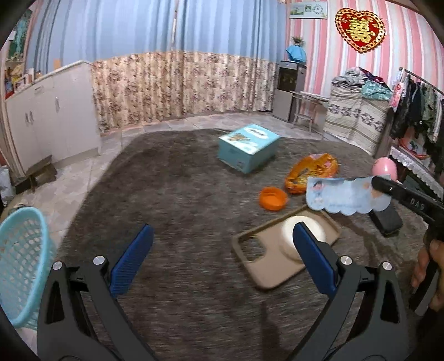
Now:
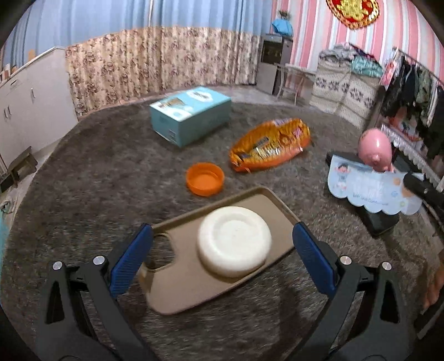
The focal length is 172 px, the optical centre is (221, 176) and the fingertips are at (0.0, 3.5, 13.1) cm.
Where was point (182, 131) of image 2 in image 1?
[251, 162]
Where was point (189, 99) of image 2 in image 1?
[250, 135]
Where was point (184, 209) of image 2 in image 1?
[264, 219]
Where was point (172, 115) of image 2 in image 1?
[243, 149]
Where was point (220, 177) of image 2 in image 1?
[283, 197]
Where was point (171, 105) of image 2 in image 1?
[238, 139]
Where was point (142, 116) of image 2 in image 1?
[201, 144]
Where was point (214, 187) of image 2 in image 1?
[280, 204]
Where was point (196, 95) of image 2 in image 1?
[253, 132]
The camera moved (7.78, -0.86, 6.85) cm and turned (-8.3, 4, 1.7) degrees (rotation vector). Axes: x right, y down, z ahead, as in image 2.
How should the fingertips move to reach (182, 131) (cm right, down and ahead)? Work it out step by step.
In image 1: (251, 162)
Lens distortion: small
Without the rotation = (251, 162) rotated by (8.3, -4, -1.7) degrees = (238, 136)
Parallax in x = 238 - 182 = 56 px
Pixels from centre = 238 - 221 = 17 px
Depth = (focal length × move right - pixels from centre × move ahead) / parallax = (172 × 7.78 - 17 × 6.85) / 56 = (1338.16 - 116.45) / 56 = 1221.71 / 56 = 21.8 cm
Right of the camera ≈ -5.2 cm
Down from the camera ≈ -6.0 cm
Offset = (right, down, depth) - fingertips = (-5.2, -6.0, 21.8) - (0.0, 3.5, 13.1) = (-5.2, -9.5, 8.7) cm
Between the fingers? no
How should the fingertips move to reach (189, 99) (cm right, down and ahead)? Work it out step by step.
In image 1: (250, 135)
Lens distortion: too large to triangulate
Depth ≈ 23.6 cm
Right of the camera ≈ -4.7 cm
Down from the camera ≈ -11.5 cm
Offset = (right, down, depth) - fingertips = (-4.7, -11.5, 23.6) - (0.0, 3.5, 13.1) = (-4.7, -15.0, 10.5) cm
Between the fingers? no
